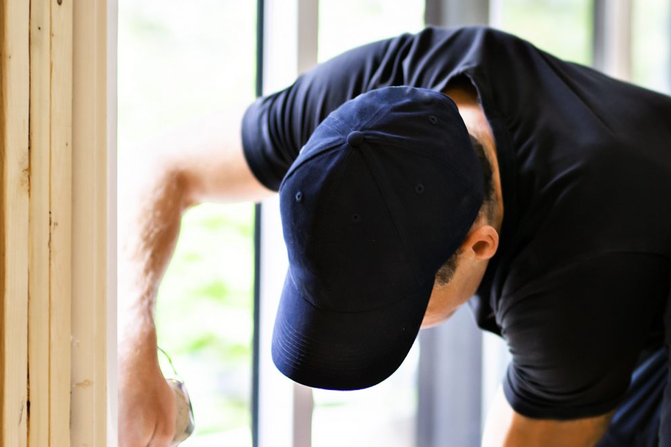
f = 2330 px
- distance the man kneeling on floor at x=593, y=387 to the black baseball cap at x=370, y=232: 0.3 m
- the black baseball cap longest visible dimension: 0.3 m
